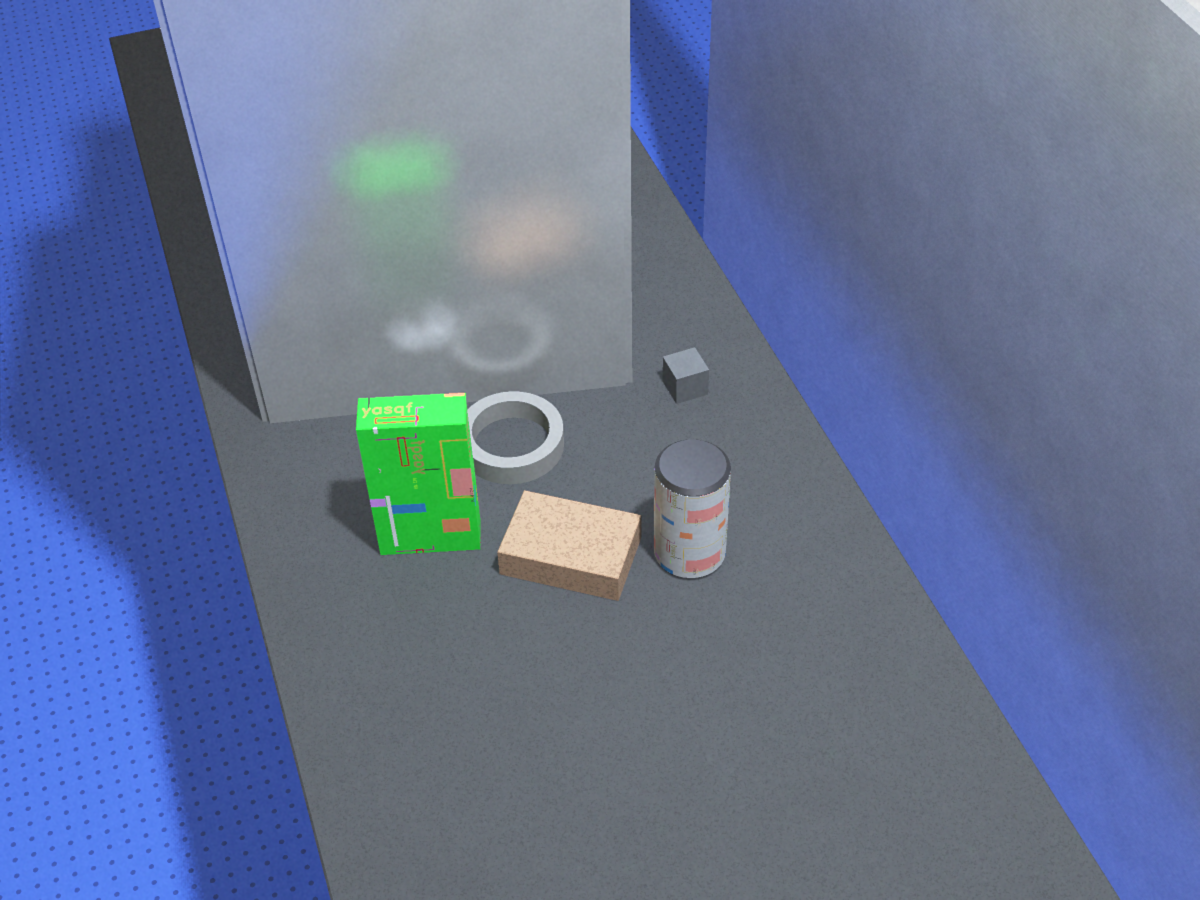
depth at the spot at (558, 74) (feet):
4.3
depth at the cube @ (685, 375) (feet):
5.0
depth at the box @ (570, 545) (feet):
4.6
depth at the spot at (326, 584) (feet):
4.6
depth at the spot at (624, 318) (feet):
5.0
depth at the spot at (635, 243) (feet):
5.7
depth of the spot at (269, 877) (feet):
6.8
